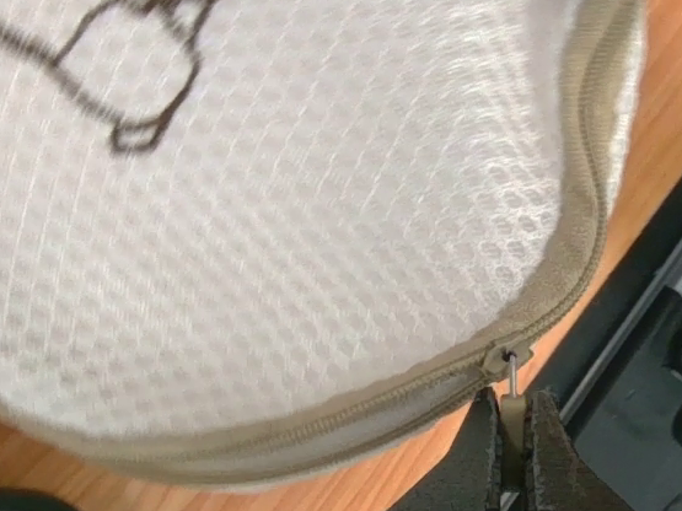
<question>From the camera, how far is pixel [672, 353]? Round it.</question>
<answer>approx. 28cm</answer>
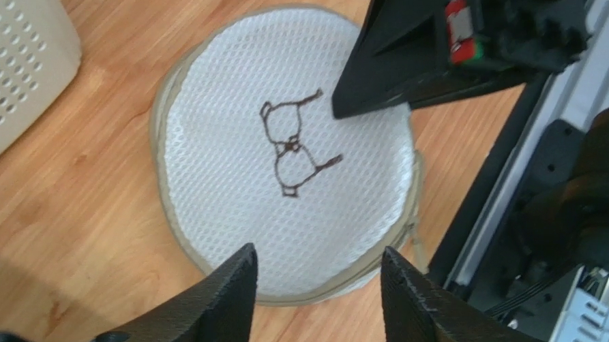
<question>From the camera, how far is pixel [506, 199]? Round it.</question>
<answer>approx. 36cm</answer>
